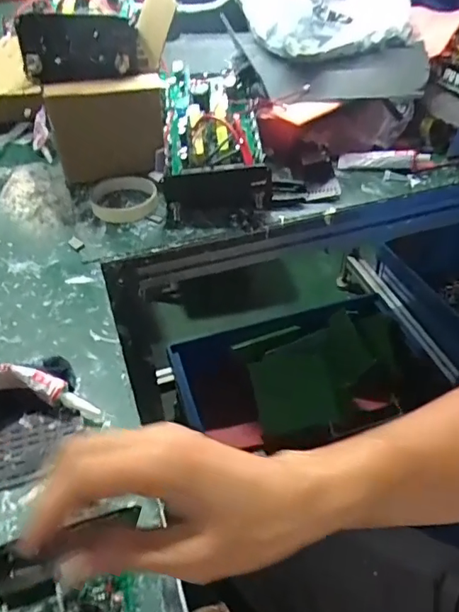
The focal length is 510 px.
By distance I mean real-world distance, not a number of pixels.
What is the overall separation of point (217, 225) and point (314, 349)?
583mm

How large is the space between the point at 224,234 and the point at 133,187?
0.150m

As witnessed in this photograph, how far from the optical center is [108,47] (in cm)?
59.6

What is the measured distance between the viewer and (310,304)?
163.5 centimetres

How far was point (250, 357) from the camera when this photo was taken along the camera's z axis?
44.66 inches

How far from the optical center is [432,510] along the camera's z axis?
0.331 metres

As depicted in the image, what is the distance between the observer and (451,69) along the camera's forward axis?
0.787 metres

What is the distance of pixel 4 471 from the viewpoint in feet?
1.299

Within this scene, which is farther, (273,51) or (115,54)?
(273,51)

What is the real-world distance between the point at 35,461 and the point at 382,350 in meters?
0.895

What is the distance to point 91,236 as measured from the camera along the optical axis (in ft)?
2.039

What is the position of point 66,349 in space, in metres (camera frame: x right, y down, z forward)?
(-0.156, 0.042, 0.490)

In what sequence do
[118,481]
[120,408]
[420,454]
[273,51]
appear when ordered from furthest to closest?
[273,51]
[120,408]
[420,454]
[118,481]

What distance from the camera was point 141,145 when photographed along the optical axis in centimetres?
70.2

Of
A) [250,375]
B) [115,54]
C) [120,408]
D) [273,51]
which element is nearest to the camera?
[120,408]

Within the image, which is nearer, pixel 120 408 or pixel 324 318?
pixel 120 408

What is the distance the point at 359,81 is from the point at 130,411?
56.6 centimetres

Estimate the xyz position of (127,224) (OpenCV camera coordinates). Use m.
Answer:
(-0.127, -0.100, 0.635)

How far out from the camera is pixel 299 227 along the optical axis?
2.136 feet

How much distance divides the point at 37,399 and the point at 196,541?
0.250m

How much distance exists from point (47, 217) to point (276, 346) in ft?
2.049

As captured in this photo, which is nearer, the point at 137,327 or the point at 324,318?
the point at 137,327

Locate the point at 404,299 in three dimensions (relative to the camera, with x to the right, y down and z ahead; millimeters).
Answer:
(451, -15, 1333)
